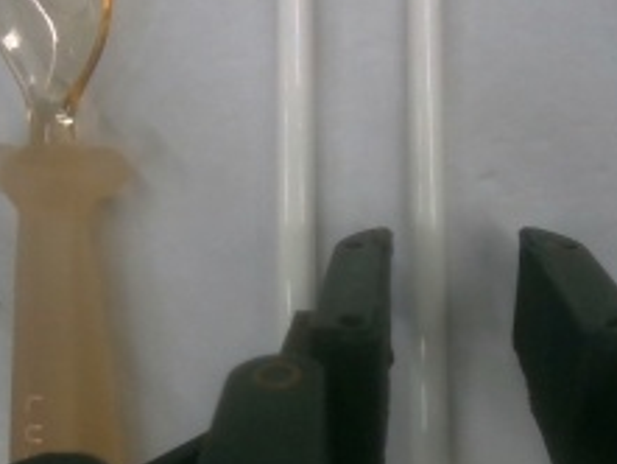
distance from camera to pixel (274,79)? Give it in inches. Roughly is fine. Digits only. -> 5
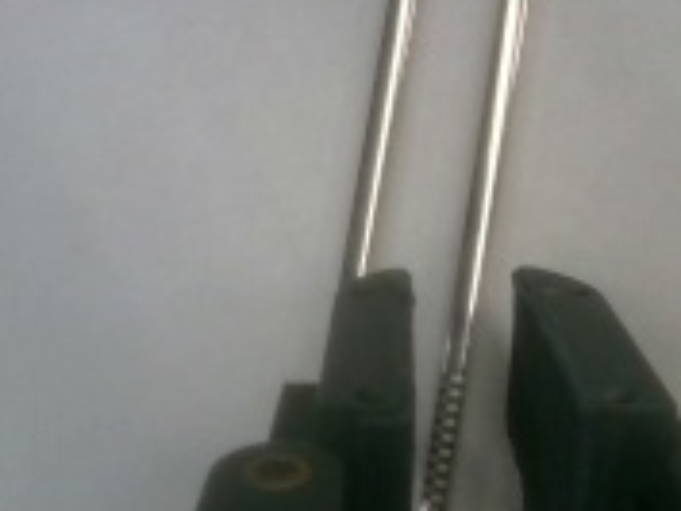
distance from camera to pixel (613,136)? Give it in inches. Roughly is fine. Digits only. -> 5
